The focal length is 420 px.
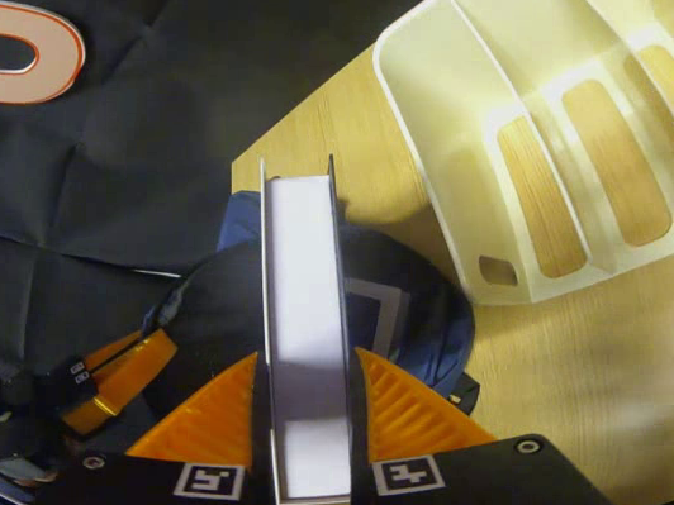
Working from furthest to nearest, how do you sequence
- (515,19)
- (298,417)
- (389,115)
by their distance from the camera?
(389,115), (515,19), (298,417)

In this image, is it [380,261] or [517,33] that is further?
[380,261]

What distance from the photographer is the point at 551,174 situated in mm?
351

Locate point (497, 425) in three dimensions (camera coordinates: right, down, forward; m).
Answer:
(0.168, 0.211, 0.366)

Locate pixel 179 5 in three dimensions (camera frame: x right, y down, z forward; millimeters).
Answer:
(-181, -323, 366)

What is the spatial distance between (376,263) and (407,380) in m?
0.313

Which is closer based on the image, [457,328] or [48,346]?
[457,328]

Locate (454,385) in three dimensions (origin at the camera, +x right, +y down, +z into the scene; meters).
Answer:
(0.123, 0.160, 0.393)

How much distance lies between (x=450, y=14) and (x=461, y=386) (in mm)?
390

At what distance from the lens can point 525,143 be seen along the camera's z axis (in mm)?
372

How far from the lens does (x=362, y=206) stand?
1.800 ft

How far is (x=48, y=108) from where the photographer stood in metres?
0.471

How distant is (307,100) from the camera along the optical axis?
0.654m

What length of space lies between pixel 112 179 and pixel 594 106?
0.723 meters

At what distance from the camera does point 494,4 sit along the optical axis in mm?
241

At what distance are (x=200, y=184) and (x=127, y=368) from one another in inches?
21.11

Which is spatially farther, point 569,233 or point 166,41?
point 166,41

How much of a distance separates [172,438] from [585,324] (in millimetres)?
356

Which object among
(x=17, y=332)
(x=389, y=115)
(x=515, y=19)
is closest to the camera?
(x=515, y=19)

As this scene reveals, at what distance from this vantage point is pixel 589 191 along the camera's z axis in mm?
322

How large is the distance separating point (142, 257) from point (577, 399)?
0.819m

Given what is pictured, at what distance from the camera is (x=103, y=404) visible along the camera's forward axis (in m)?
0.227

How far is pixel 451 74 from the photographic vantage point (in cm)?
32.3
